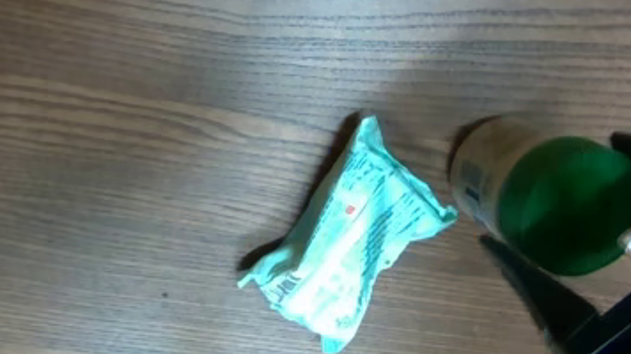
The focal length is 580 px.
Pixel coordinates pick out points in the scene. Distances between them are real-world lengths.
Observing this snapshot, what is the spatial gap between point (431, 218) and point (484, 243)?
0.036m

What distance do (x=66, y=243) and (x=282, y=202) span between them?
0.416ft

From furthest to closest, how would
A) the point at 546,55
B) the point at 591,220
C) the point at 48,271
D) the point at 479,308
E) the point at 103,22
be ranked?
the point at 479,308
the point at 546,55
the point at 48,271
the point at 103,22
the point at 591,220

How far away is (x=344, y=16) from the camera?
1.039 feet

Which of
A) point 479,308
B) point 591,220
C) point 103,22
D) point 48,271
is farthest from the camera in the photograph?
point 479,308

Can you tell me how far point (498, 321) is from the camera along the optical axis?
39.2cm

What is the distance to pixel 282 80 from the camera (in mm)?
320

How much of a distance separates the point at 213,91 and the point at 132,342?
0.533 ft

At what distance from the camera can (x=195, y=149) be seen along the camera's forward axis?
320 mm

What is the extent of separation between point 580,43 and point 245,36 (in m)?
0.196

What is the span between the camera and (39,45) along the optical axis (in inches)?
11.41

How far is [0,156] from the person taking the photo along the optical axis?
30.1cm

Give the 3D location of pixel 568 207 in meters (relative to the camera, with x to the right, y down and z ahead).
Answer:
(0.115, 0.014, 0.272)

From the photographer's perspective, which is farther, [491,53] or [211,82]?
[491,53]

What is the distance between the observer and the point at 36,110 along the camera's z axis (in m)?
0.298

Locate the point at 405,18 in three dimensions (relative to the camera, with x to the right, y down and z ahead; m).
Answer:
(0.049, -0.087, 0.324)

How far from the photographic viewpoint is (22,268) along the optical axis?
319 millimetres

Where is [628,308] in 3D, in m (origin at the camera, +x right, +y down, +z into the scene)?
(0.113, 0.048, 0.215)

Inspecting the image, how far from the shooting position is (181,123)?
31.5 cm

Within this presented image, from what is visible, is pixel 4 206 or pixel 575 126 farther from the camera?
pixel 575 126

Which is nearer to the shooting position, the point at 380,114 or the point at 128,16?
the point at 128,16

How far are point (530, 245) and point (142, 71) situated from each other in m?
0.214

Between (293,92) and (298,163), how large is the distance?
1.61 inches
